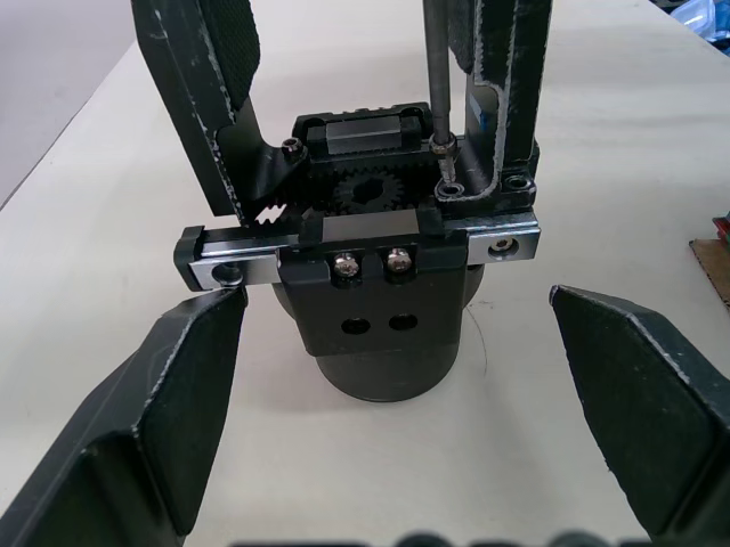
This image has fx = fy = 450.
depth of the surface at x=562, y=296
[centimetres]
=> 9.4 cm.
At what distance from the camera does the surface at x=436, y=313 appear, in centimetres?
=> 9.5 cm.
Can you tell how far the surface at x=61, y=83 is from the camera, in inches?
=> 13.3 in.
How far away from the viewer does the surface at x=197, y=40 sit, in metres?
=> 0.066 m.
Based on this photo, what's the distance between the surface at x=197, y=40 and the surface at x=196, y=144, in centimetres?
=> 1.8 cm.
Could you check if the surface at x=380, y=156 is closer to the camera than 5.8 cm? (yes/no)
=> No.
